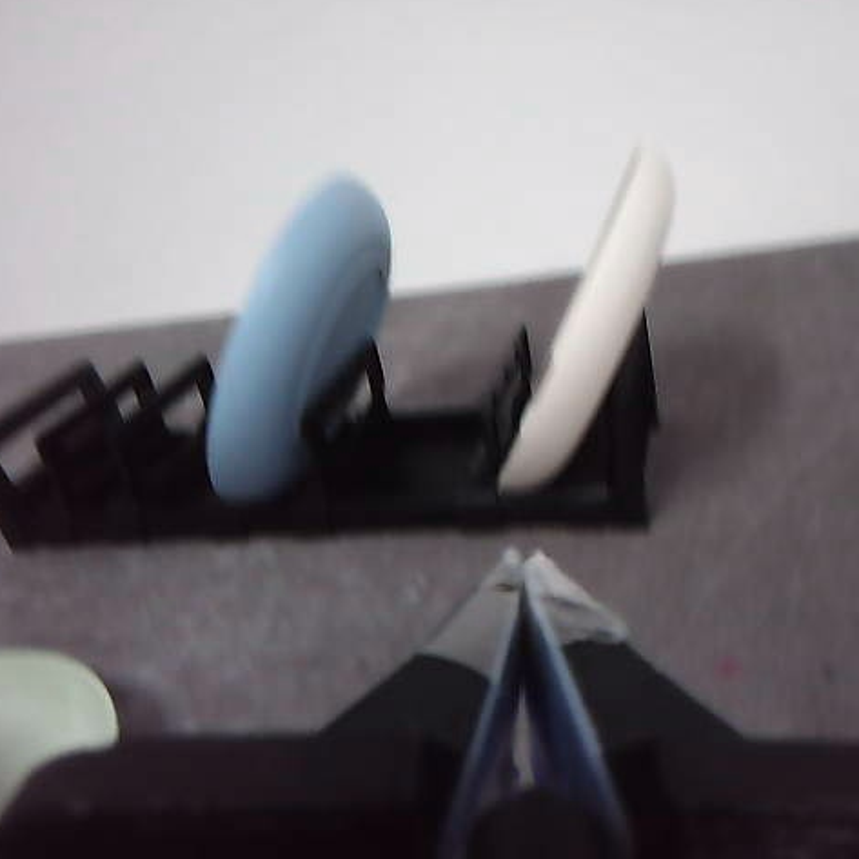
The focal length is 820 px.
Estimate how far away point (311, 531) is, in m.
0.473
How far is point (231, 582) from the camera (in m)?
0.450
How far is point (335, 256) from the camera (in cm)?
40.0
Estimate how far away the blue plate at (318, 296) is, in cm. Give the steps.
True span ≈ 17.5 cm
Edges: (218, 492), (372, 195)
Span in the image = √((372 - 218)² + (492 - 195)²) = 335 px
Distance = focal length · true span / span in the image = 820 · 17.5 / 335 = 42.8 cm
